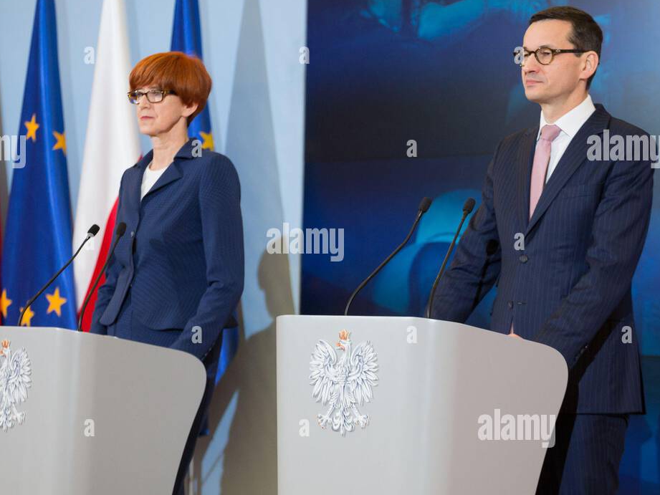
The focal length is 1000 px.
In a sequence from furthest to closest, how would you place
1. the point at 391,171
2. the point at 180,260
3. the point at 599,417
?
the point at 391,171 → the point at 180,260 → the point at 599,417

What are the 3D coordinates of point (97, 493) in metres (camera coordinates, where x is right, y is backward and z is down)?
(-0.60, -2.55, 0.63)

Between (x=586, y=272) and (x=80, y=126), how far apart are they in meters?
2.46

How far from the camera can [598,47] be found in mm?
2756

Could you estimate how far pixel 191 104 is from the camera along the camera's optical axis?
3313mm

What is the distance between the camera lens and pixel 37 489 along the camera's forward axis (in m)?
2.48

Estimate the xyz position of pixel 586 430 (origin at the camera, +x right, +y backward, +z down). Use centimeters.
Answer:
(63, -247, 45)

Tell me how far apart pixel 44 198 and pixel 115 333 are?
1.17 meters

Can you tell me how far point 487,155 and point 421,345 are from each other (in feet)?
5.60

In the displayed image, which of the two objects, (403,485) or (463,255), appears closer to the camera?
(403,485)

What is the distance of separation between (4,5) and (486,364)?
10.5 ft

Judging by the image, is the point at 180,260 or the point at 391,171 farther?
the point at 391,171

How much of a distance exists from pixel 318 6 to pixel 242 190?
30.1 inches

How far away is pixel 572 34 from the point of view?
8.99 feet

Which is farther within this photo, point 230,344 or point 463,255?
point 230,344

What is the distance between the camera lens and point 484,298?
362 centimetres

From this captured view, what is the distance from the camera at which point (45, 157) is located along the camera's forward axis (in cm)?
407

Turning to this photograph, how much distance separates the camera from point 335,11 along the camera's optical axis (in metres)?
3.85

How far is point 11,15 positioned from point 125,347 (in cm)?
240

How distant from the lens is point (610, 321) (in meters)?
2.56

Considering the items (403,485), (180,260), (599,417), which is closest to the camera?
(403,485)

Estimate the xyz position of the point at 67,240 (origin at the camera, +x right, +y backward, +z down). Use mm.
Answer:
(-1049, -3972, -29)

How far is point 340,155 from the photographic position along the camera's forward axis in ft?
12.5
